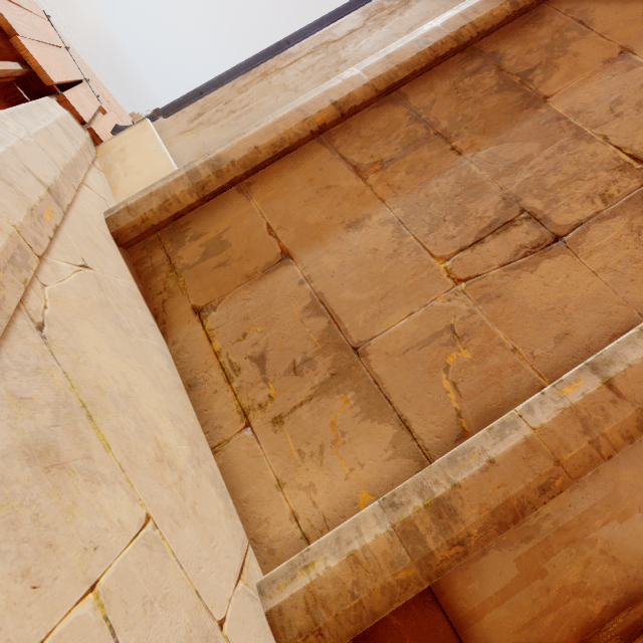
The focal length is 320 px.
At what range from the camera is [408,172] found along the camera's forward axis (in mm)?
2121

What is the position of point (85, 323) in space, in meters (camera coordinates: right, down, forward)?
(-1.00, 0.01, 1.36)

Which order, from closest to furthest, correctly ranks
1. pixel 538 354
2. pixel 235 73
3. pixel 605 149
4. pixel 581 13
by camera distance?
pixel 538 354
pixel 605 149
pixel 581 13
pixel 235 73

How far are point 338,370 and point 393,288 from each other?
57cm

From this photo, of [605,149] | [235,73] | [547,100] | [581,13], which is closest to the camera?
[605,149]

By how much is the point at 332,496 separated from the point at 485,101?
2683 mm

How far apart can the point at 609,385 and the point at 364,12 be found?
3.75 metres

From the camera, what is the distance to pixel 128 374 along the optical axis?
1.42m

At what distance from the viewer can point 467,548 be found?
1.32 meters

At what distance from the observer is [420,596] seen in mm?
1985

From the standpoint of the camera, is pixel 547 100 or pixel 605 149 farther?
pixel 547 100

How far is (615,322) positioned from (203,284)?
230cm

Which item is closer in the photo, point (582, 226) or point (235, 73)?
point (582, 226)

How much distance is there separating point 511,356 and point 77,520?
1.83 m

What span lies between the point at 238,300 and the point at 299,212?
0.72 meters

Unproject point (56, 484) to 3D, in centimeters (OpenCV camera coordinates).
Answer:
(-70, 43, 85)

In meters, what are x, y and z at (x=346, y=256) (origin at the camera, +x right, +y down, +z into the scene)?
(0.15, -0.40, 1.98)

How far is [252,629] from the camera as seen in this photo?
1215 millimetres

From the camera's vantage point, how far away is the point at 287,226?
2123mm

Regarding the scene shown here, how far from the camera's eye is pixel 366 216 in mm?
2057

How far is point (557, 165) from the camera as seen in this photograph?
197 cm

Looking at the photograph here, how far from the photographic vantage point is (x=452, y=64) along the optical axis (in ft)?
7.82

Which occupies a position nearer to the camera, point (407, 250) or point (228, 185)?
point (407, 250)
